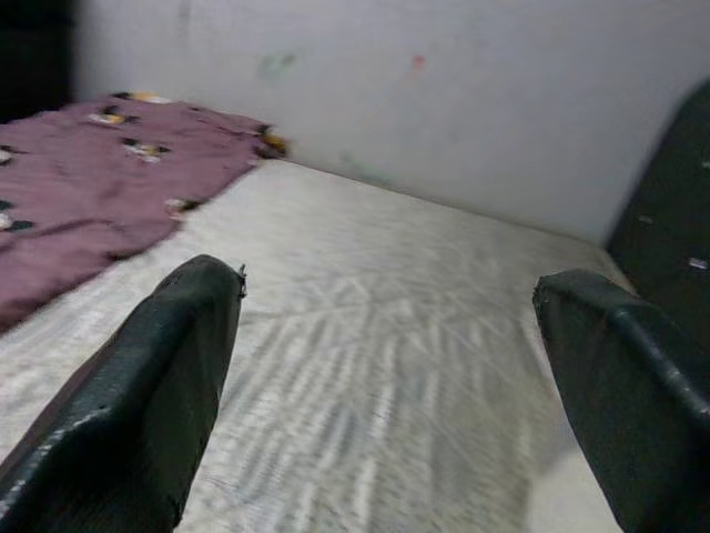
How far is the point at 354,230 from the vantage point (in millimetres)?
1104

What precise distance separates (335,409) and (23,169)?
893 mm

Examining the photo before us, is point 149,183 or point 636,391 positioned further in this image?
point 149,183

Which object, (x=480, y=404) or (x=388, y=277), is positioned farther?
(x=388, y=277)

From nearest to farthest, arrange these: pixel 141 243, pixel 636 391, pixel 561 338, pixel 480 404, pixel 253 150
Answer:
1. pixel 636 391
2. pixel 561 338
3. pixel 480 404
4. pixel 141 243
5. pixel 253 150

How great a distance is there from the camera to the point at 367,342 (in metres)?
0.749

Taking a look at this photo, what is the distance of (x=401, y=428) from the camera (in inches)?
24.02

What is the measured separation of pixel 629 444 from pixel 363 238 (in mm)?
1011

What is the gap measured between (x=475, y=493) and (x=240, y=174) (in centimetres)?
98.9

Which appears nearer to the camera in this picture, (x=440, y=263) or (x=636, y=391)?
(x=636, y=391)

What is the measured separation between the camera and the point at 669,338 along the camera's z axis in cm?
6.7

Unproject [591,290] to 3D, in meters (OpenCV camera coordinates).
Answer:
(0.045, 0.005, 0.085)

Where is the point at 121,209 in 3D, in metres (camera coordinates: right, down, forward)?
(-0.475, -0.113, 0.920)

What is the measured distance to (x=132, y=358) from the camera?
61mm

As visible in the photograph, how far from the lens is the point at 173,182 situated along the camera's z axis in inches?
42.33

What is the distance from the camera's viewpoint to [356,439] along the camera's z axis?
1.903 feet

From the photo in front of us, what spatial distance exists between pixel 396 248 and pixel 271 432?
1.963ft

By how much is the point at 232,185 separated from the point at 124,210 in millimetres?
317

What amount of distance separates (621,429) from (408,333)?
730 millimetres

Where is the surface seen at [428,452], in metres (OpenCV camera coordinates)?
(0.098, 0.244, 0.586)

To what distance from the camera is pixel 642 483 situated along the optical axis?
68 millimetres

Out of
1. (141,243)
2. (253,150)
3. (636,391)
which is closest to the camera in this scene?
(636,391)

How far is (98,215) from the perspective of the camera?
879mm
